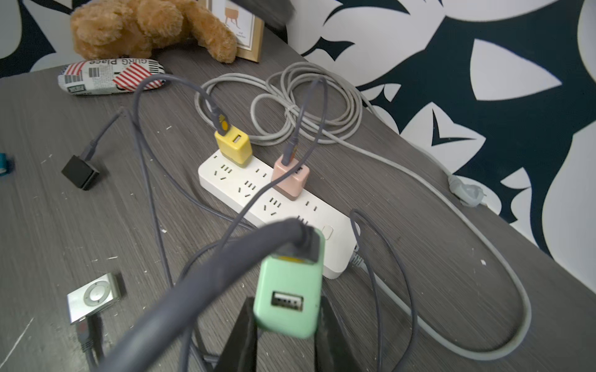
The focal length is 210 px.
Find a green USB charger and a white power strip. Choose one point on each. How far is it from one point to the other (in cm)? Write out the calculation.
Green USB charger: at (290, 316), depth ≈ 7.6 cm
White power strip: at (232, 182), depth ≈ 28.4 cm
Difference across the image ≈ 9.0 cm
Depth difference = 28.4 - 7.6 = 20.8 cm
Straight-line distance = sqrt(difference across the image^2 + depth difference^2) = sqrt(9.0^2 + 20.8^2) = 22.7 cm
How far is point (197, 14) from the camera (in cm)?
41.2
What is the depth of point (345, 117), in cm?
42.9
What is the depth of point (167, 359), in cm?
20.3
